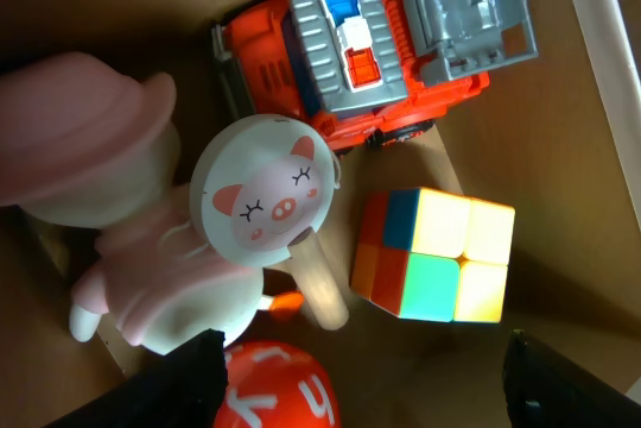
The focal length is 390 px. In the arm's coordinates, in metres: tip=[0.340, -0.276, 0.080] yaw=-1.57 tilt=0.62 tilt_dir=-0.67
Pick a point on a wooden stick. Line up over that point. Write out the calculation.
Wooden stick: at (310, 266)
Where the gripper would land: (283, 292)
Offset right in the picture ≈ 0.013 m
Offset up in the picture ≈ 0.010 m
Picture right, in the arm's axes = (cos(yaw), sin(yaw)) = (cos(-1.57), sin(-1.57)) = (0.001, -1.000)
Picture up, in the arm's axes = (-sin(yaw), cos(yaw)) = (1.000, 0.001)
Move = offset right × picture right + offset up × picture up = 0.013 × (0.001, -1.000) + 0.010 × (1.000, 0.001) = (0.010, -0.013) m
Goal = tip + move = (0.340, -0.276) + (0.010, -0.013) = (0.350, -0.289) m
Length of the move = √(0.010² + (-0.013)²) = 0.016 m
Already lined up (within 0.02 m)? 0.016 < 0.02, so yes
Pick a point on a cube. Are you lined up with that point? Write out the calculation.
Cube: at (431, 260)
Where the gripper would land: (283, 292)
Offset right in the picture ≈ 0.048 m
Offset up in the picture ≈ 0.016 m
Picture right, in the arm's axes = (cos(yaw), sin(yaw)) = (cos(-1.57), sin(-1.57)) = (0.001, -1.000)
Picture up, in the arm's axes = (-sin(yaw), cos(yaw)) = (1.000, 0.001)
Move = offset right × picture right + offset up × picture up = 0.048 × (0.001, -1.000) + 0.016 × (1.000, 0.001) = (0.016, -0.048) m
Goal = tip + move = (0.340, -0.276) + (0.016, -0.048) = (0.356, -0.324) m
Length of the move = √(0.016² + (-0.048)²) = 0.051 m
Lined up (within 0.02 m)? 0.051 ≥ 0.02, so no
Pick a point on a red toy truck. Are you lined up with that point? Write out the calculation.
Red toy truck: at (323, 65)
Where the gripper would land: (283, 292)
Offset right in the picture ≈ -0.003 m
Offset up in the picture ≈ 0.077 m
Picture right, in the arm's axes = (cos(yaw), sin(yaw)) = (cos(-1.57), sin(-1.57)) = (0.001, -1.000)
Picture up, in the arm's axes = (-sin(yaw), cos(yaw)) = (1.000, 0.001)
Move = offset right × picture right + offset up × picture up = -0.003 × (0.001, -1.000) + 0.077 × (1.000, 0.001) = (0.077, 0.003) m
Goal = tip + move = (0.340, -0.276) + (0.077, 0.003) = (0.417, -0.273) m
Length of the move = √(0.077² + 0.003²) = 0.077 m
Lined up (within 0.02 m)? 0.077 ≥ 0.02, so no
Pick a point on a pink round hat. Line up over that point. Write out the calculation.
Pink round hat: at (69, 117)
Where the gripper would land: (283, 292)
Offset right in the picture ≈ -0.069 m
Offset up in the picture ≈ 0.059 m
Picture right, in the arm's axes = (cos(yaw), sin(yaw)) = (cos(-1.57), sin(-1.57)) = (0.001, -1.000)
Picture up, in the arm's axes = (-sin(yaw), cos(yaw)) = (1.000, 0.001)
Move = offset right × picture right + offset up × picture up = -0.069 × (0.001, -1.000) + 0.059 × (1.000, 0.001) = (0.059, 0.069) m
Goal = tip + move = (0.340, -0.276) + (0.059, 0.069) = (0.399, -0.207) m
Length of the move = √(0.059² + 0.069²) = 0.091 m
Already lined up (within 0.02 m)? 0.091 ≥ 0.02, so no
